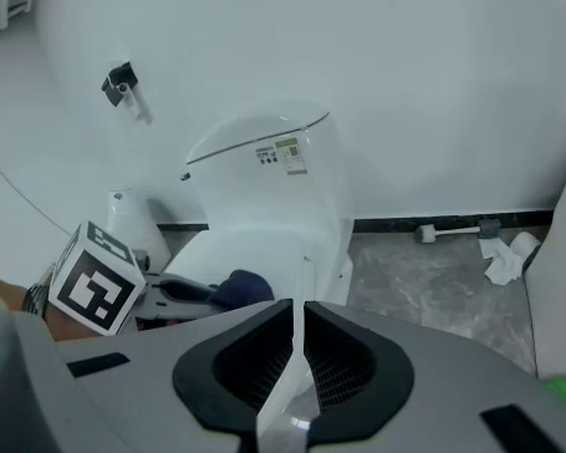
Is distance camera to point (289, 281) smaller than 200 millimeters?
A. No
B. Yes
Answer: A.
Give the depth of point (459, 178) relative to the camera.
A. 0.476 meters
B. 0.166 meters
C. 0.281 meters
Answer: A.
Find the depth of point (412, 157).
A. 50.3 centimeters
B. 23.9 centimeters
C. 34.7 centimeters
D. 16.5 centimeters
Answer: A.
